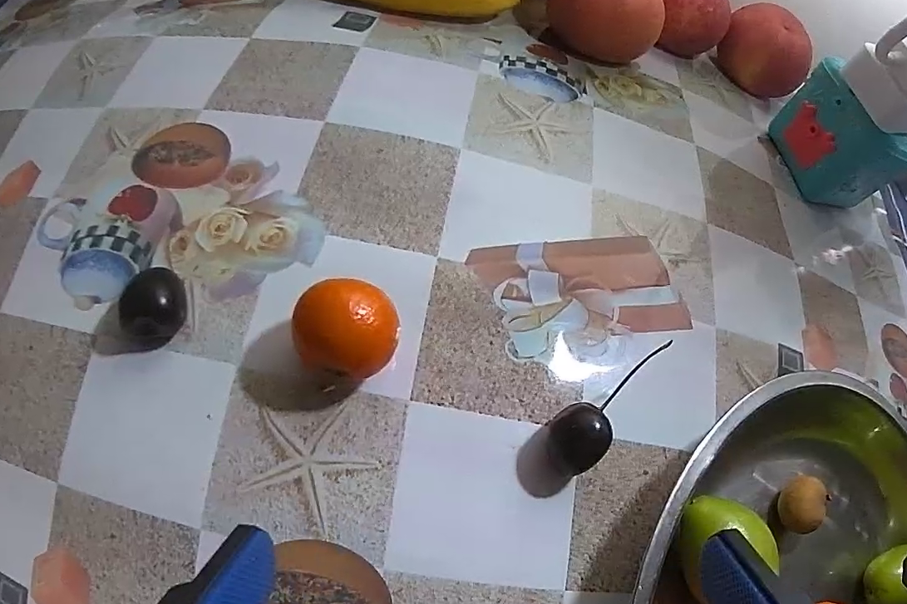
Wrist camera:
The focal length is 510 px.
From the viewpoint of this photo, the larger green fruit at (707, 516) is 0.169 m away.
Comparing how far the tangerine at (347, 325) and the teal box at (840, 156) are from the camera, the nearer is the tangerine.
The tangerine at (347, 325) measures 0.036 m across.
